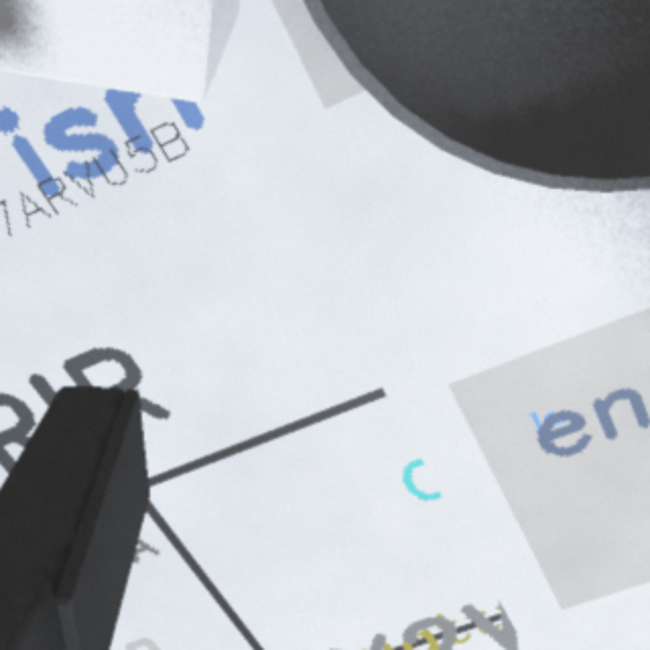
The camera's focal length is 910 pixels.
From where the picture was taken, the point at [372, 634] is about 34.1 cm away.
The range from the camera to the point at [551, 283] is 26.3 cm.
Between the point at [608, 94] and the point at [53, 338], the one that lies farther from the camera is the point at [53, 338].
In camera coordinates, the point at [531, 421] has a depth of 28.9 cm.
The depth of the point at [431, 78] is 19.9 cm.
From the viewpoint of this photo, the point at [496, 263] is 25.9 cm away.
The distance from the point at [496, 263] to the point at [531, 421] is 5.9 cm.
